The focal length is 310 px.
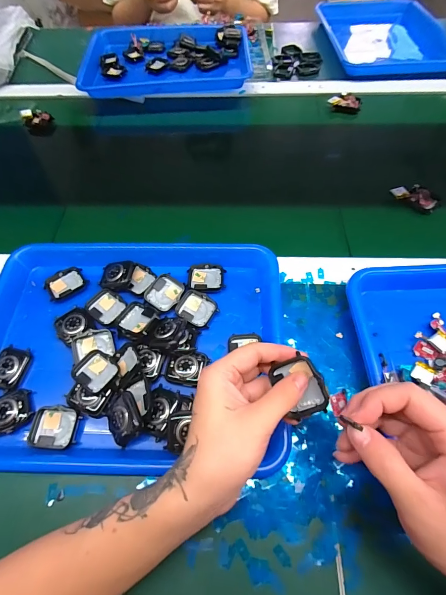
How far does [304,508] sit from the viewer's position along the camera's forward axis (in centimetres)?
27.7

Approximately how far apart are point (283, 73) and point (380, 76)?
194 millimetres

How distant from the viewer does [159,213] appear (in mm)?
1701

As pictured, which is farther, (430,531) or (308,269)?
(308,269)

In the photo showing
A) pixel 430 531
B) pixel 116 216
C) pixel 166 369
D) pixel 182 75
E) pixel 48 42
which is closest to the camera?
pixel 430 531

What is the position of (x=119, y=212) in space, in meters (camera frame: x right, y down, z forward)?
(-0.581, -0.476, 1.745)

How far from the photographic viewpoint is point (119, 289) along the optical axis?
14.70 inches

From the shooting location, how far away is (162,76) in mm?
598

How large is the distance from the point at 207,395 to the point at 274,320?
13.5 cm

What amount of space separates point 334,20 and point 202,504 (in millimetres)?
1062

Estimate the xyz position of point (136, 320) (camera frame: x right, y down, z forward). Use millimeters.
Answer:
(-98, 27, 352)

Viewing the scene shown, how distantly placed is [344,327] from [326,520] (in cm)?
18.8

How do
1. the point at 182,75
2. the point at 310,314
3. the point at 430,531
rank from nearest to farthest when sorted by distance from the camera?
1. the point at 430,531
2. the point at 310,314
3. the point at 182,75

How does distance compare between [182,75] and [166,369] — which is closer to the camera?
[166,369]

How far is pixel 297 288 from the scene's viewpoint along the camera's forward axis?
0.386m

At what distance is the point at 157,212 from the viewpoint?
5.600 ft

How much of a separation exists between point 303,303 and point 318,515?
212mm

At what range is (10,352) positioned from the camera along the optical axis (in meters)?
0.348

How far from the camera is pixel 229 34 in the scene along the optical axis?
0.636m

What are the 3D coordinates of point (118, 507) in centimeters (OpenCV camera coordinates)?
(-7.1, 14.4, 21.2)

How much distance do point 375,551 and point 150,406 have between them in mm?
229

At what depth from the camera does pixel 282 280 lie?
1.285ft
